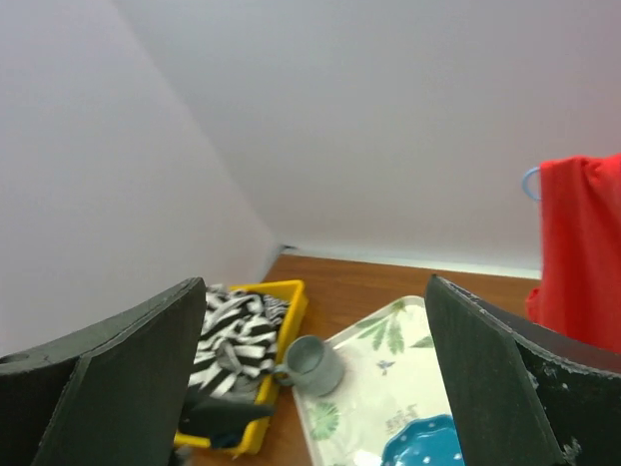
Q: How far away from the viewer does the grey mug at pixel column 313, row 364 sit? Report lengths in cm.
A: Somewhere near 72.2 cm.
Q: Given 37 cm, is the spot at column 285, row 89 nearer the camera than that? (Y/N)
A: N
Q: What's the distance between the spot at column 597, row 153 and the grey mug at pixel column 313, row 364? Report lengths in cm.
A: roughly 56.1 cm
